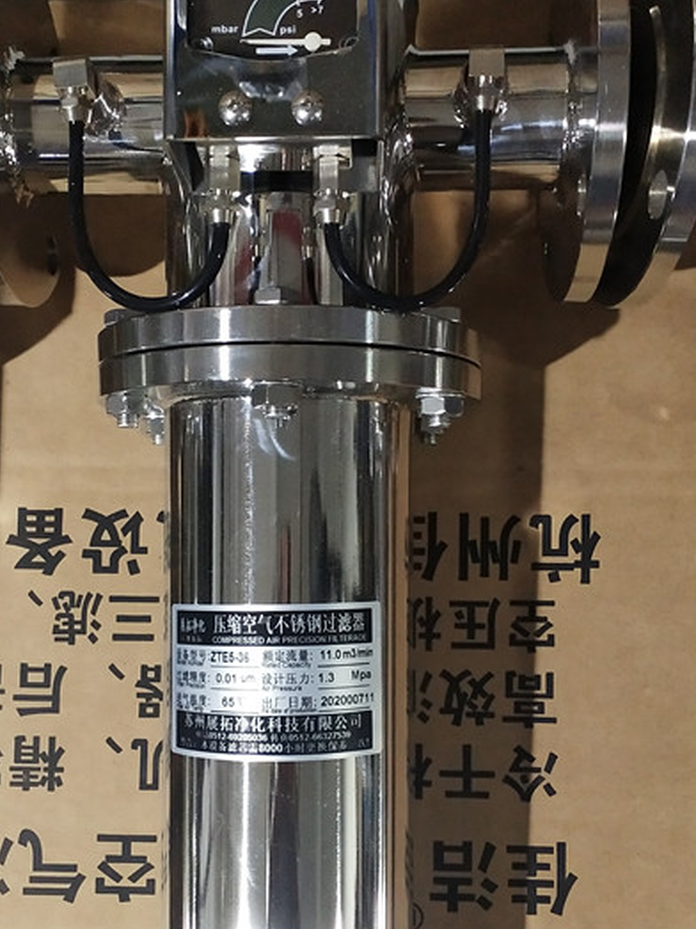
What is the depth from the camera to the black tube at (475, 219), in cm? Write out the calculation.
Edge pixels: (326, 250), (491, 123)
Actual size across the line of sight ≈ 8.2 cm
Size in pixels = √((491 − 326)² + (250 − 123)²) = 208 px
Focal length ≈ 1230 px
Depth = focal length × actual size / size in pixels = 1230 × 8.2 / 208 = 48.5 cm
